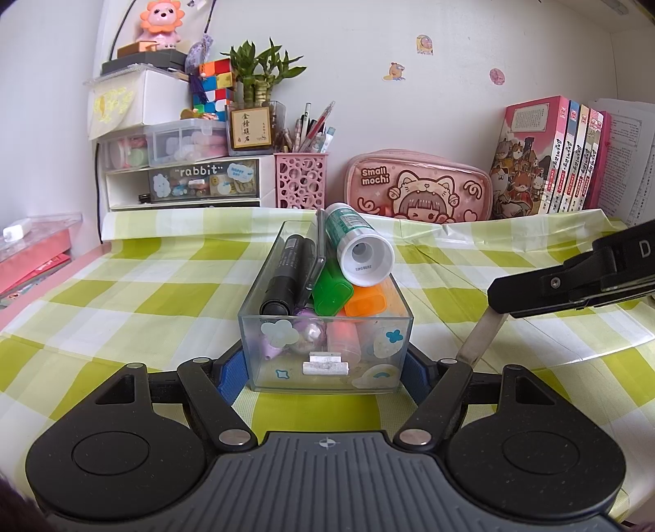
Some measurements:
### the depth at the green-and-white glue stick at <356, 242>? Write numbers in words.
sixteen centimetres

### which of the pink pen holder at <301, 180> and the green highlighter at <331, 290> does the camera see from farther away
the pink pen holder

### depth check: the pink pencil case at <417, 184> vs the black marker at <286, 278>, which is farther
the pink pencil case

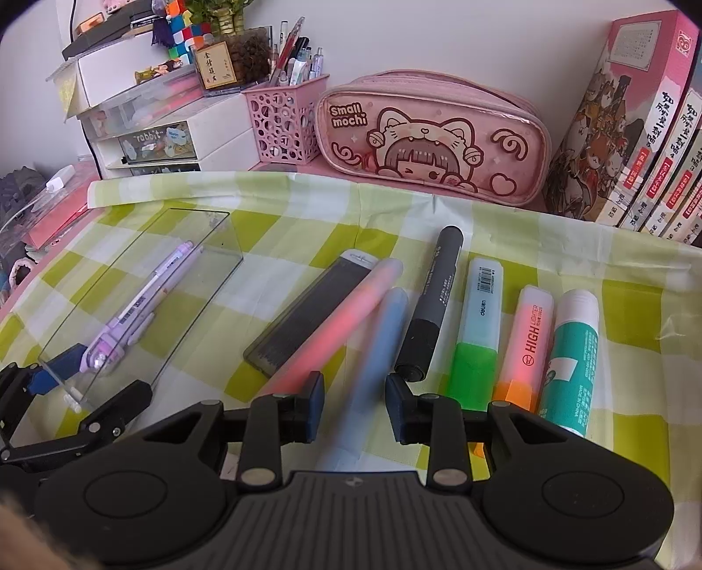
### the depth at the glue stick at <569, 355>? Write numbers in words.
fourteen centimetres

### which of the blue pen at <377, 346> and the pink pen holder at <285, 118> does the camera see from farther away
the pink pen holder

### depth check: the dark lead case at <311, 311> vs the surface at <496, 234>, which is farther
the surface at <496, 234>

